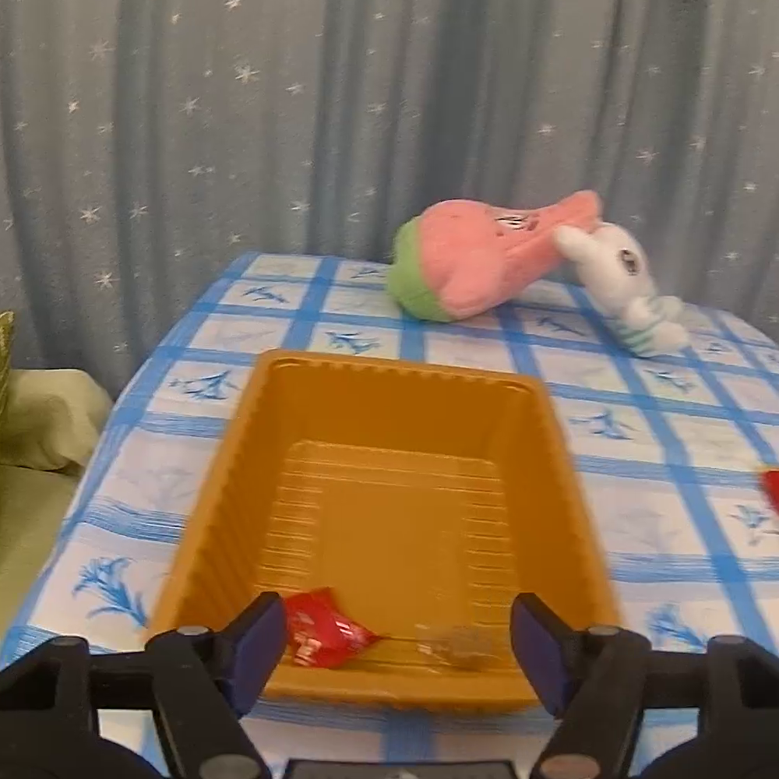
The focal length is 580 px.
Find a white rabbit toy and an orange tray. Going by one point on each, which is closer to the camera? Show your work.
White rabbit toy: at (608, 259), depth: about 54.8 cm
Orange tray: at (422, 491), depth: about 41.0 cm
Compare the depths: 41.0 < 54.8
Answer: orange tray
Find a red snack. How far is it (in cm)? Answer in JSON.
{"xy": [327, 639], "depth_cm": 26.7}
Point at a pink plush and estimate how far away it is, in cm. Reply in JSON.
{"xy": [465, 255], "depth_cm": 55.8}
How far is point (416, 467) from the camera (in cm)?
42.8
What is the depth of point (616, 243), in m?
0.558
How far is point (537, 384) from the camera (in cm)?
42.1
